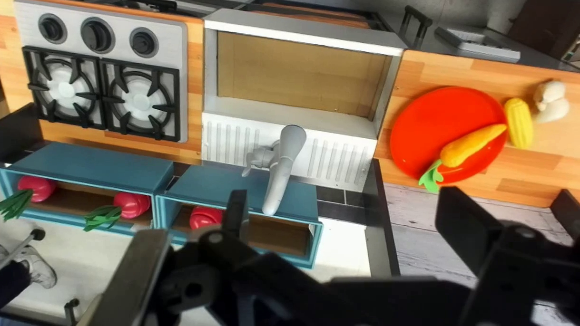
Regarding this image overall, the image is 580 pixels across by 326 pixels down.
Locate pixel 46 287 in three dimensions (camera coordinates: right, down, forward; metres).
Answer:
(-1.583, 0.813, 2.255)

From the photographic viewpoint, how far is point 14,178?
0.625 m

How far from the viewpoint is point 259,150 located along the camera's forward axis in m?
0.695

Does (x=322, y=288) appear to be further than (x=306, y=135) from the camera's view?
No

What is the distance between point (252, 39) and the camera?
2.239 feet

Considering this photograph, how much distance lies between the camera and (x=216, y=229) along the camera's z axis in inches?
4.54

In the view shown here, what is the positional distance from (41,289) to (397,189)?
2559 millimetres

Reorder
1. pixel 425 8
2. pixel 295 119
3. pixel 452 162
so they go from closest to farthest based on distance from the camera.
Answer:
pixel 452 162, pixel 295 119, pixel 425 8

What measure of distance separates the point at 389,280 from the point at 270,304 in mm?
35

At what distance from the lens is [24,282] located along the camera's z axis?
2133 mm

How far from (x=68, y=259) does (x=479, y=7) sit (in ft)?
7.872

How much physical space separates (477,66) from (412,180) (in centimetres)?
23.1

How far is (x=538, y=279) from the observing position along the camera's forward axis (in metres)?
0.091

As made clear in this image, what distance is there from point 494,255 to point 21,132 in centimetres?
87.0

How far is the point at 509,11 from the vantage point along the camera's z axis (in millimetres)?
1058

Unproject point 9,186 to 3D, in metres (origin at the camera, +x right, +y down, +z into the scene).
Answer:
(-0.503, 0.041, 0.621)

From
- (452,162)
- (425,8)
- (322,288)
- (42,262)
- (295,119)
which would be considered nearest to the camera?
(322,288)

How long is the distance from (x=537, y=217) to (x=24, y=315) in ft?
10.095

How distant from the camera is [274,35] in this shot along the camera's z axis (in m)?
0.618

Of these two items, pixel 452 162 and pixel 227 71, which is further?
pixel 227 71

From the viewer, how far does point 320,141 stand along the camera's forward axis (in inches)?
26.77

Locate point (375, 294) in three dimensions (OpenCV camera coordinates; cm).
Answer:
(2.2, 3.5, 9.2)

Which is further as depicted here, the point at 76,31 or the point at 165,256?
the point at 76,31
